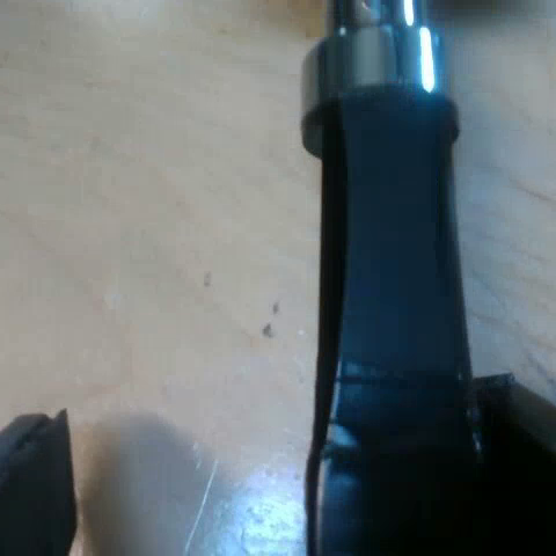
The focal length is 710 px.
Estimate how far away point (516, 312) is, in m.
0.134
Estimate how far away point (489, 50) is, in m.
0.151
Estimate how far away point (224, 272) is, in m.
0.143
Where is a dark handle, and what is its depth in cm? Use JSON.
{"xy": [390, 472], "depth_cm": 10.1}
